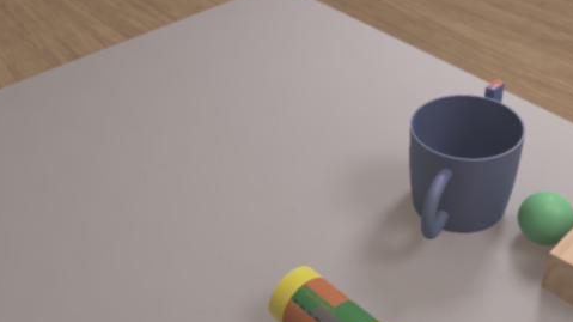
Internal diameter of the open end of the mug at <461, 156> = 8.6 cm
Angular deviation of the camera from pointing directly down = 51°
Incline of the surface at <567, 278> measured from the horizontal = 90°
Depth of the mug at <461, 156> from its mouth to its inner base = 7.6 cm
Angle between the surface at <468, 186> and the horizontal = 89°
